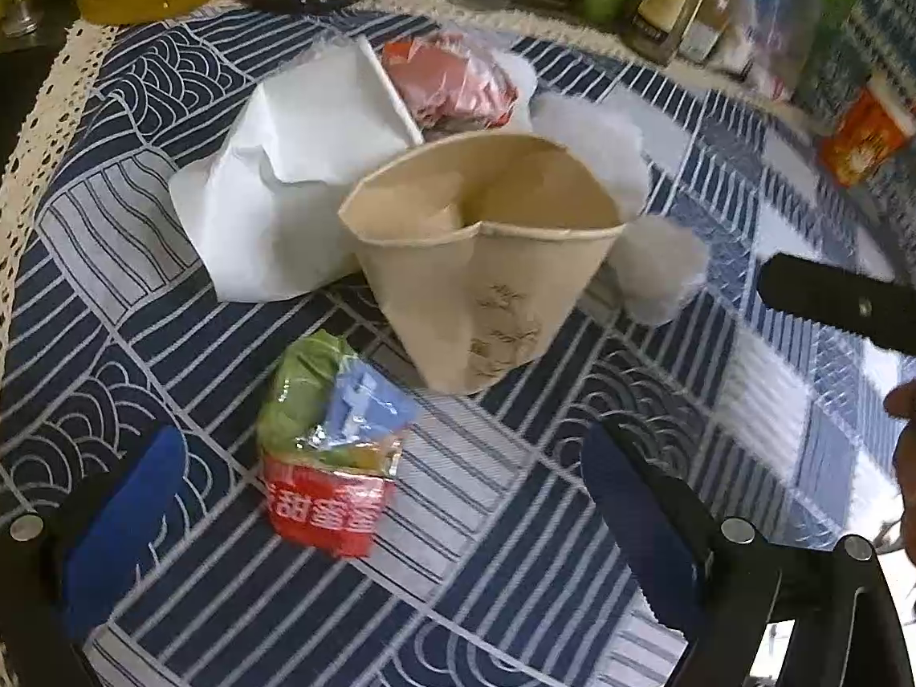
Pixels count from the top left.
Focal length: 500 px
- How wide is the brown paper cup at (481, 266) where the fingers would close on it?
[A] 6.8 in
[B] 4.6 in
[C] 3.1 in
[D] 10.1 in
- C
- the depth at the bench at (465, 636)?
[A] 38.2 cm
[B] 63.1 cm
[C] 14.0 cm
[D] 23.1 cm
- C
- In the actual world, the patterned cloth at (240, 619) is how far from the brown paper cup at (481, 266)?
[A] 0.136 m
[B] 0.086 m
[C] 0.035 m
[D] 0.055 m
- A
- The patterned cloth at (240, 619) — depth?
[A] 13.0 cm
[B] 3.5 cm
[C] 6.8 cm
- A
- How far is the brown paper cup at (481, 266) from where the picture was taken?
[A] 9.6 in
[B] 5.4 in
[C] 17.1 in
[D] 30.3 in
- B
